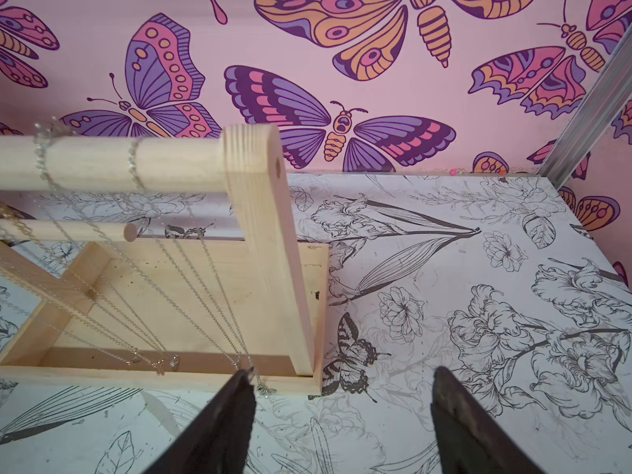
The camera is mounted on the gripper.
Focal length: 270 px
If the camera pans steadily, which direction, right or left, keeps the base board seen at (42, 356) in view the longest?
left
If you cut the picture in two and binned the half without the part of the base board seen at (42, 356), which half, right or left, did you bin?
right
